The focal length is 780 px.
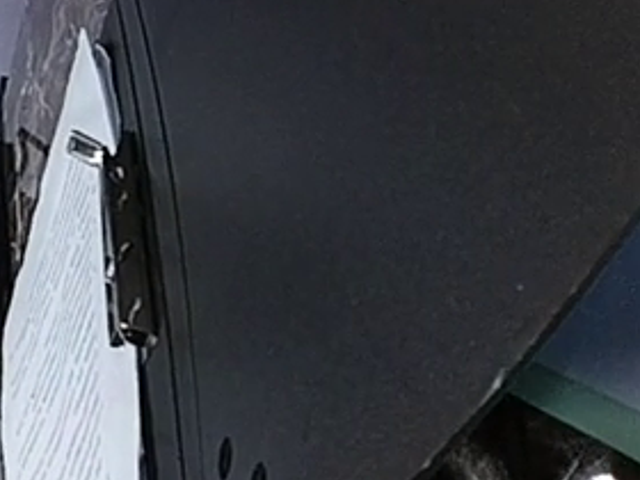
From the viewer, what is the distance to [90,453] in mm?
259

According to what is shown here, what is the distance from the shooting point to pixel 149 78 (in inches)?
10.23

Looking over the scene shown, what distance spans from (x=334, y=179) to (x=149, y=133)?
0.13 metres

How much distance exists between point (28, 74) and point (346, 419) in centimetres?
54.1

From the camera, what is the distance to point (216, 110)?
0.20 m

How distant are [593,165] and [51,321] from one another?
0.30 m

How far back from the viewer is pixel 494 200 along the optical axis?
0.316ft

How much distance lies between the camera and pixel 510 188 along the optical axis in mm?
94

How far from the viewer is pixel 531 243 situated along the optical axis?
0.09 metres

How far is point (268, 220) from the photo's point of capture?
15.7 centimetres

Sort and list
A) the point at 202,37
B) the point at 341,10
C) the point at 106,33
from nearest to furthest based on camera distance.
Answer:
the point at 341,10, the point at 202,37, the point at 106,33

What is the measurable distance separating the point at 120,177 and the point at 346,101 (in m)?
0.14

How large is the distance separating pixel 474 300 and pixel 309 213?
0.05 m

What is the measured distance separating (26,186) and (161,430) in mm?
356

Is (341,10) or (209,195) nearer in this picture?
(341,10)

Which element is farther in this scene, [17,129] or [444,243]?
[17,129]

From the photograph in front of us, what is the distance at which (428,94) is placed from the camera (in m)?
0.11

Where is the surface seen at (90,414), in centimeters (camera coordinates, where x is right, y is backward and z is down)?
(-7.9, -26.1, 6.2)

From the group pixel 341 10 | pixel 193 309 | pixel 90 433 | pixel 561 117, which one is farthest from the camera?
pixel 90 433

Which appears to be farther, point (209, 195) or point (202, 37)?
point (202, 37)

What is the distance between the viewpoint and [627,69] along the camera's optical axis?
3.11 inches

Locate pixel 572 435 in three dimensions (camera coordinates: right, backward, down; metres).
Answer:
(0.034, -0.098, 0.025)

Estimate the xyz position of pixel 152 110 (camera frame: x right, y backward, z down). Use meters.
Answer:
(-0.055, -0.250, -0.042)
